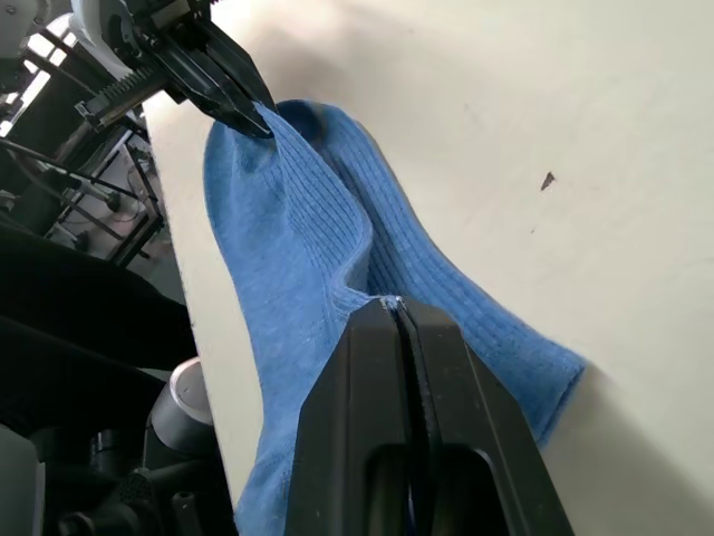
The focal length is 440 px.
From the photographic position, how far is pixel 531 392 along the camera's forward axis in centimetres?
11.4

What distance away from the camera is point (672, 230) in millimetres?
115

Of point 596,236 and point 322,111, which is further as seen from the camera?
point 322,111

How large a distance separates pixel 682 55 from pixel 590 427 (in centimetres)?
11.6

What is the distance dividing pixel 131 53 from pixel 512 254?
208 millimetres

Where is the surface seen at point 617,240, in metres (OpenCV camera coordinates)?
(0.074, -0.007, 0.121)

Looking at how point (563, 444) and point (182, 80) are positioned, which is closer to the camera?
point (563, 444)

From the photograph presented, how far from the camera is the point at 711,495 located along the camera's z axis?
0.092m

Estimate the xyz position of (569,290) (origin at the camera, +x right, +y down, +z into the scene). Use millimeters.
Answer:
(60, 7, 122)

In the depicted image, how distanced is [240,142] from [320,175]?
0.077m

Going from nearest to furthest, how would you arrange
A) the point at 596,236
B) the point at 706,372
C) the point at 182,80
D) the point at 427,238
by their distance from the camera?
the point at 706,372 < the point at 596,236 < the point at 427,238 < the point at 182,80

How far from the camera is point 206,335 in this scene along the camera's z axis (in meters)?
0.215

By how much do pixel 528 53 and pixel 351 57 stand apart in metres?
0.102

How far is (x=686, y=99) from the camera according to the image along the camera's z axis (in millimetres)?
126

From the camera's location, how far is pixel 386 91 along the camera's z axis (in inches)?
8.10

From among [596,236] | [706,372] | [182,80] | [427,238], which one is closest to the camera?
[706,372]

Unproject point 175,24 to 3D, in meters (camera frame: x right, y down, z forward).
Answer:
(-0.090, -0.120, 0.214)

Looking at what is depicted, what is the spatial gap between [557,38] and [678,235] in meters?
0.091

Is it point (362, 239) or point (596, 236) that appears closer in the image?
point (596, 236)

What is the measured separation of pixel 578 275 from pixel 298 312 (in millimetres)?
100

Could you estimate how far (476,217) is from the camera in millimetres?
150

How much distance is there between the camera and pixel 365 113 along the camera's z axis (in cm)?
20.8

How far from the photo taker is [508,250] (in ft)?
0.453
